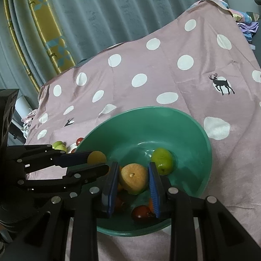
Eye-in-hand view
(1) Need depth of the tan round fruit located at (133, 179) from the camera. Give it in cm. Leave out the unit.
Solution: 10.0
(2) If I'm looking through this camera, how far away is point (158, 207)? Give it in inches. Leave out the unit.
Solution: 2.6
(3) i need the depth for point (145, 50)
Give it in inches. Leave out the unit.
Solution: 19.6
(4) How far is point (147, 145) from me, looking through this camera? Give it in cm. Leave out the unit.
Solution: 25.3
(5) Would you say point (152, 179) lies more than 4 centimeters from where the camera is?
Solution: yes
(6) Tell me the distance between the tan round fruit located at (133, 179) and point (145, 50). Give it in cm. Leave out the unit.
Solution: 56.8
